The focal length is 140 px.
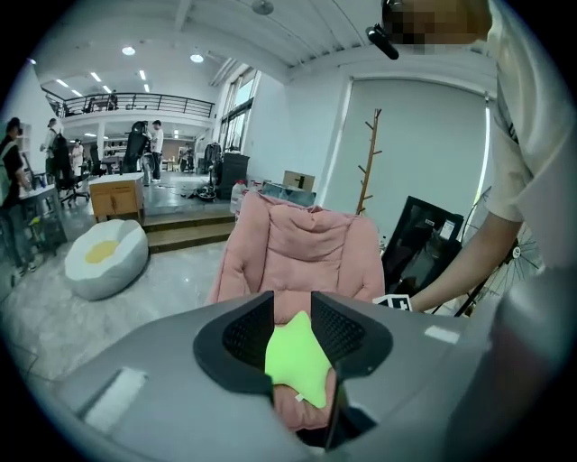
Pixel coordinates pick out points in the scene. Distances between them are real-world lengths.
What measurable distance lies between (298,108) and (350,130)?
0.908 meters

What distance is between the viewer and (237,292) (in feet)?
1.255

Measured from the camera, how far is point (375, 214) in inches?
56.27

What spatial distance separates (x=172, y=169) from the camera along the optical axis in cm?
362.0

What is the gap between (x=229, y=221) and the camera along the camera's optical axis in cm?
188.9

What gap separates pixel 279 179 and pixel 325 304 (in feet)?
7.529

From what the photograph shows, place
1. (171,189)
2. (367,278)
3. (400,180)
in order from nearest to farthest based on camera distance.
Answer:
(367,278) < (400,180) < (171,189)

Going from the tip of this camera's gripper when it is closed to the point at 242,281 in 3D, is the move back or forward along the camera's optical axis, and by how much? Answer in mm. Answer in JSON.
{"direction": "forward", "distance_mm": 310}

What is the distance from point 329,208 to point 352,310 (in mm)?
1877

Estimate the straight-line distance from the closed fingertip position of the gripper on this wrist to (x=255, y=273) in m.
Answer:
0.420

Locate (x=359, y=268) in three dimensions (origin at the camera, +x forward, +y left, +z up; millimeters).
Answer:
(528, -294, -176)

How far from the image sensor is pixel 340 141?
5.191 ft

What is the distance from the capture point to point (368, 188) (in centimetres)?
144.5

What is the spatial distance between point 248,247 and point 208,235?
130.3 centimetres

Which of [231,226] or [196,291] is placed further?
[231,226]

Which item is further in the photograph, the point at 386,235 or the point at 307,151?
the point at 307,151

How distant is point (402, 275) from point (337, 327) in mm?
1034

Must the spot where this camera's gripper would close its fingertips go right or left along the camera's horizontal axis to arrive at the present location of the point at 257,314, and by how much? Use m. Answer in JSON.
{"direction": "left", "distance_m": 0.028}

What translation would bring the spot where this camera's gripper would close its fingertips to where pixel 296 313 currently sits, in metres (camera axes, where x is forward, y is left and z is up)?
(0.400, -0.018, -0.307)

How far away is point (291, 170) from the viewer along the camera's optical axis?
1.985 meters

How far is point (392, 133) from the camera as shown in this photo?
1.125 metres

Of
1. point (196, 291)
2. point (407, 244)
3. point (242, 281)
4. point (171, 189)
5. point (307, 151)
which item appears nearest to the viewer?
point (242, 281)

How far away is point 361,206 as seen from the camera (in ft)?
3.453

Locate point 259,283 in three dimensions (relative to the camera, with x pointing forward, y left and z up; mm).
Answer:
(508, 122, -224)

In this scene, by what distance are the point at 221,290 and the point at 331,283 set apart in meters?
0.446

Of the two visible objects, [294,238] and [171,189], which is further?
[171,189]

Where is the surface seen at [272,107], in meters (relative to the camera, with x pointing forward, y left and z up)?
(2.087, 0.328, 2.275)
